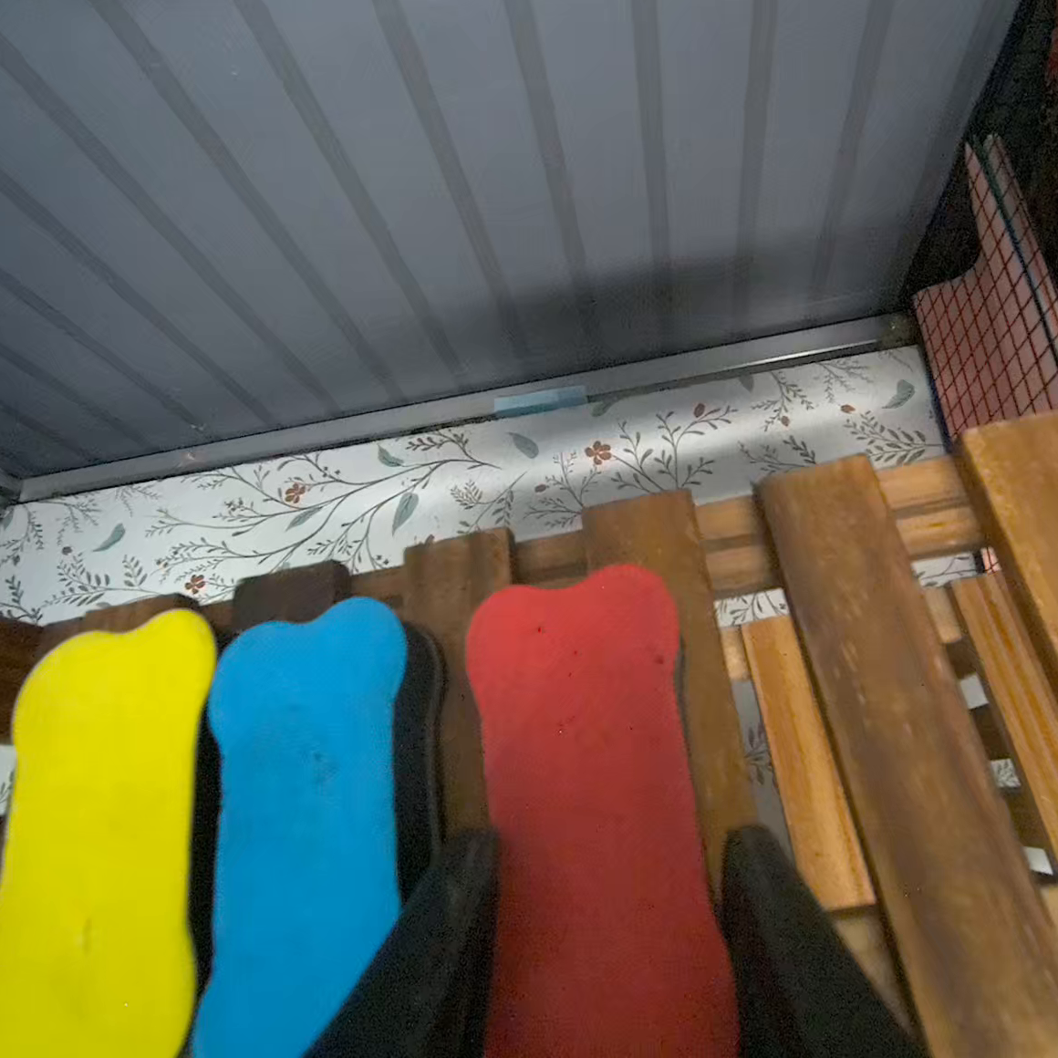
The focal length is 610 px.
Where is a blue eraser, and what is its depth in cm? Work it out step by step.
Position in the image: (307, 797)
Edges: (219, 824), (398, 833)
Apparent span = sqrt((398 - 219)**2 + (833 - 824)**2) = 179 px
Actual span ~ 3.1 cm
Depth = focal length * actual span / apparent span = 610 * 3.1 / 179 = 10.6 cm
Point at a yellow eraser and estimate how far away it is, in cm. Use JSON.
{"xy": [98, 815], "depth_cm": 10.6}
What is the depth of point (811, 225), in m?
0.40
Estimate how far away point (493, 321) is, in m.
0.44
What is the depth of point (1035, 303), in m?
0.30
